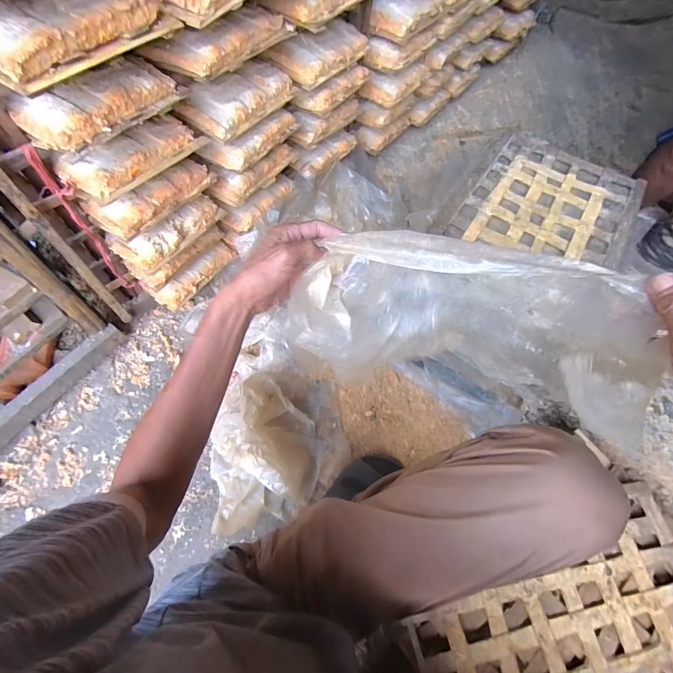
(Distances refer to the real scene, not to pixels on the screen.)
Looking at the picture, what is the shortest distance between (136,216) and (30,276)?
204 mm

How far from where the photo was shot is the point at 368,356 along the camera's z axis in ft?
1.707

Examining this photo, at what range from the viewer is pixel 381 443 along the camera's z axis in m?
0.778

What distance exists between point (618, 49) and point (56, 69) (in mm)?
2331

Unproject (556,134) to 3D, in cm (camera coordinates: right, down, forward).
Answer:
(82.1, -75.6, 135.4)

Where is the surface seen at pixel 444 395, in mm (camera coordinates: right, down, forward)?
(238, 134, 772)

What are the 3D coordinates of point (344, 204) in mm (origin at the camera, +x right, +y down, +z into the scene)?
(20, -365, 968)

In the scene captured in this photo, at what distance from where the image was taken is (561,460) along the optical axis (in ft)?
1.015

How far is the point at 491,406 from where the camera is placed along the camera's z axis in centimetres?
71.0

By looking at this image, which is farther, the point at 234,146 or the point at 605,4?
the point at 605,4

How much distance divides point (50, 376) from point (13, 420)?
10.7 centimetres

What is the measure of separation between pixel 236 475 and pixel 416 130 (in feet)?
4.266

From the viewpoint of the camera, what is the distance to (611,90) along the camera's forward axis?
1.550 m

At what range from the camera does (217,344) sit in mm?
399

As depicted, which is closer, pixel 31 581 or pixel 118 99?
pixel 31 581

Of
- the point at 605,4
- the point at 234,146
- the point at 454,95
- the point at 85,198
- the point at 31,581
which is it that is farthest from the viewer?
the point at 605,4

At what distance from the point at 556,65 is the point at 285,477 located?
2037 mm

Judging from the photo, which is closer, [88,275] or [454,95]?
[88,275]

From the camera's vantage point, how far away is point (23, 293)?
57.1 centimetres

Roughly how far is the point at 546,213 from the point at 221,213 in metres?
0.680

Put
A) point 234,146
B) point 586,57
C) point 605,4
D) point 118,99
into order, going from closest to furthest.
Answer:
point 118,99, point 234,146, point 586,57, point 605,4

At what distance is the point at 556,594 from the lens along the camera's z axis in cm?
61.0

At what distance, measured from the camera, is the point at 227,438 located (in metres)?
0.662
